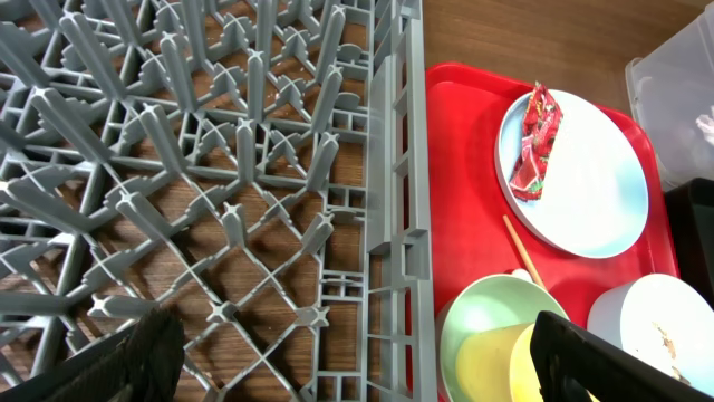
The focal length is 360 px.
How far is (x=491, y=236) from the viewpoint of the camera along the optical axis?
1.112 feet

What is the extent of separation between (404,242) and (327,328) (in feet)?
0.321

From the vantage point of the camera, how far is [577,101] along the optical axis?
15.67 inches

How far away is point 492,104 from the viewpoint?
15.36 inches

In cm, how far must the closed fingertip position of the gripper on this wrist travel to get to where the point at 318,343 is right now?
18.1

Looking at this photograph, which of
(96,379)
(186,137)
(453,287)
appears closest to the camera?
(96,379)

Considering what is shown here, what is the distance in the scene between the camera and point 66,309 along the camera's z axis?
225 mm

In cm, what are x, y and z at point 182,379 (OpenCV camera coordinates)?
(-11.7, 11.8, 24.0)

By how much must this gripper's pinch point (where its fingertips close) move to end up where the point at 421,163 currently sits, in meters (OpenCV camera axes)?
(0.041, -0.058, 0.131)

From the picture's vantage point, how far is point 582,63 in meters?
0.459

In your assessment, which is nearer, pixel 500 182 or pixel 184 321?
pixel 184 321

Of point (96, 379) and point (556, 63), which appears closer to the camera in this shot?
point (96, 379)

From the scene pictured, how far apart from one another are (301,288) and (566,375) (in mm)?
220

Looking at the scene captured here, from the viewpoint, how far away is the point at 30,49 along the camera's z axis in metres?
0.273

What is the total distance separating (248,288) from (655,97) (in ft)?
1.668

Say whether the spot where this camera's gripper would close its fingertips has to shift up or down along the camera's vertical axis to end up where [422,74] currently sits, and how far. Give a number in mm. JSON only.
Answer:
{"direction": "up", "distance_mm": 122}

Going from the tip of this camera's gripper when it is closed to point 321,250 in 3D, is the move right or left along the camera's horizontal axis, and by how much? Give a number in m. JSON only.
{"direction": "left", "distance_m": 0.027}

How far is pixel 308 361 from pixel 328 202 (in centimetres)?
12.2

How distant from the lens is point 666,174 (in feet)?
1.363

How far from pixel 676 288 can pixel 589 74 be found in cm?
27.5

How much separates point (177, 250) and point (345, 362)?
0.484 ft

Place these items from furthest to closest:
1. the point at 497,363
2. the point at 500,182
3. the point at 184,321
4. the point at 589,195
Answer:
the point at 589,195 → the point at 500,182 → the point at 184,321 → the point at 497,363

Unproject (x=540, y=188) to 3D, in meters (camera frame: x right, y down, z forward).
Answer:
(0.177, -0.014, 0.349)

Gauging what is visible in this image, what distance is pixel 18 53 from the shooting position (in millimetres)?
233

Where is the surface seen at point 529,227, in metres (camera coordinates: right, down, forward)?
(0.164, 0.024, 0.345)

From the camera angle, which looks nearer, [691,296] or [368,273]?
[368,273]

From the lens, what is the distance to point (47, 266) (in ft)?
0.790
